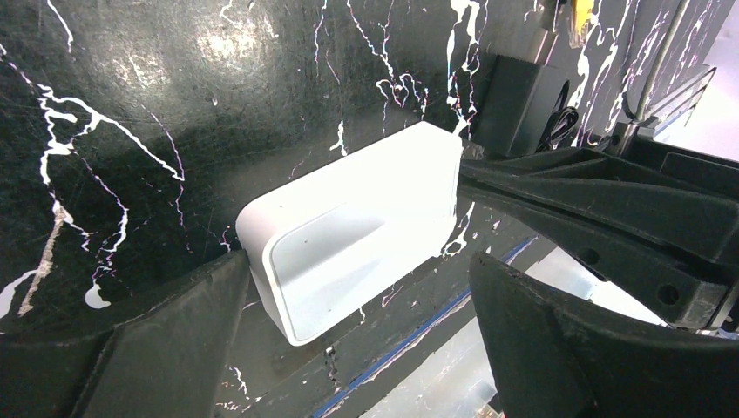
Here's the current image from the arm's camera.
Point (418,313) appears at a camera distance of 0.30m.
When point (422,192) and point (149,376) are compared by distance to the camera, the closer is point (149,376).
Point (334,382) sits 0.26m from the camera.
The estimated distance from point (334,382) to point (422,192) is 0.16m.
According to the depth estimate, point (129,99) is 0.10m from the camera.
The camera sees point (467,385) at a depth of 0.51m.
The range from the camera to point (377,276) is 0.18m.
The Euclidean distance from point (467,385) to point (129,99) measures 0.53m.
